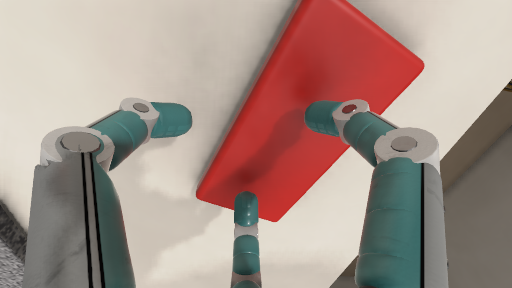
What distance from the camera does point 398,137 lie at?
0.072 m

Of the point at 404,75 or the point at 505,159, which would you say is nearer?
the point at 404,75

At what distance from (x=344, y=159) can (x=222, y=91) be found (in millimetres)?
126

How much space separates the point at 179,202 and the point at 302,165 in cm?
13.3

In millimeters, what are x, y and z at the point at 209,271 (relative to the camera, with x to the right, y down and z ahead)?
(-68, 186, 304)

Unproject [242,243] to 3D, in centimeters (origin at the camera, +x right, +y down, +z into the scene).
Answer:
(-0.9, 6.6, 13.8)

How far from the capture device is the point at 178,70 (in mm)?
141

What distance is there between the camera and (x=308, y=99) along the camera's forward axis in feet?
0.446

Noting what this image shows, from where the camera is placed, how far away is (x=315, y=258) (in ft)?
0.976

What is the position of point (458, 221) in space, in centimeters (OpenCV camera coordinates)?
(123.7, 47.3, 127.6)

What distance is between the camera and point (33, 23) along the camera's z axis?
12.2 cm

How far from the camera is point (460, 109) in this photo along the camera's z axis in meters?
0.169

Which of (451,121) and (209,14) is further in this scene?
(451,121)

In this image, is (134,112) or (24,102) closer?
(134,112)

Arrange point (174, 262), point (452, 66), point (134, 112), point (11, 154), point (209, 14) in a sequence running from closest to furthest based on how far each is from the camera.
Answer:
point (134, 112) < point (209, 14) < point (452, 66) < point (11, 154) < point (174, 262)

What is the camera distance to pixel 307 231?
0.258 m

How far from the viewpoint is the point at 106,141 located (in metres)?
0.071

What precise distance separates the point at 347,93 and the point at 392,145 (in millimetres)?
74

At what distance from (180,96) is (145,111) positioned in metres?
0.061

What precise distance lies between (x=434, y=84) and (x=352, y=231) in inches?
7.41

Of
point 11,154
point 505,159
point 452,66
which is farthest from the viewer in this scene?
point 505,159

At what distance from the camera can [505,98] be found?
100.0 cm

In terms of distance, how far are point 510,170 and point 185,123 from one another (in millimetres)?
1661
